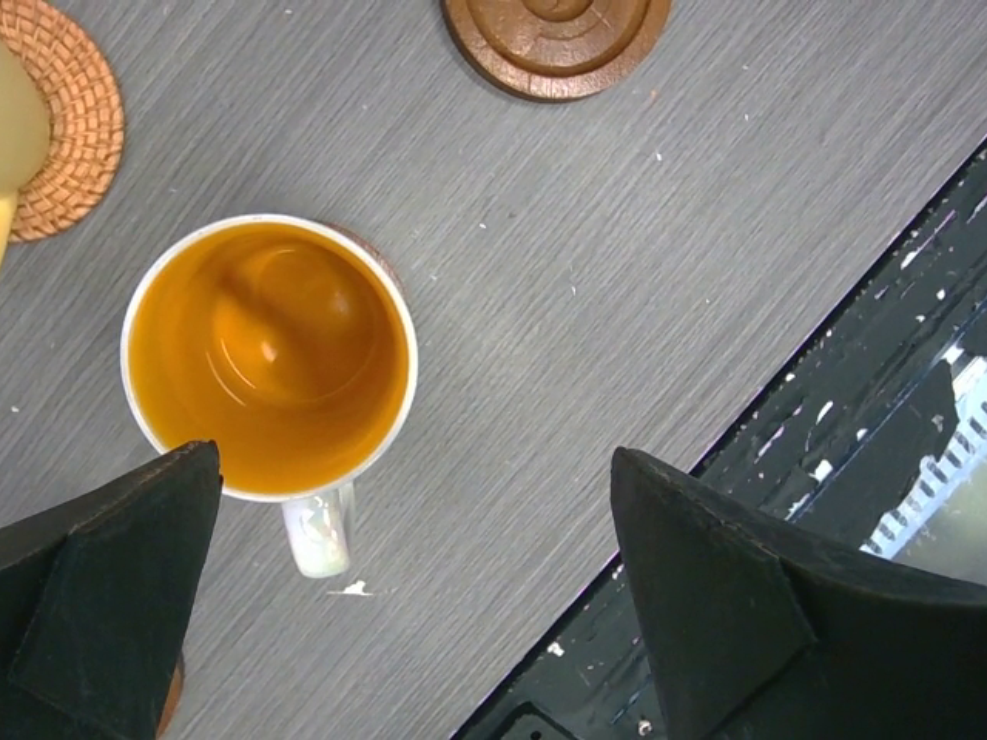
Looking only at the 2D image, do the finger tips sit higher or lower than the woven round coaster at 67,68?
Lower

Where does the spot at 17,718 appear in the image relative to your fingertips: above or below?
Below

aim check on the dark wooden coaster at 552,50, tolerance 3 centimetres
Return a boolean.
False

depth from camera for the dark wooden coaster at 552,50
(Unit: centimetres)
30.7 centimetres

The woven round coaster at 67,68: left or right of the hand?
Left

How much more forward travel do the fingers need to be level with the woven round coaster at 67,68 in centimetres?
20.6 centimetres

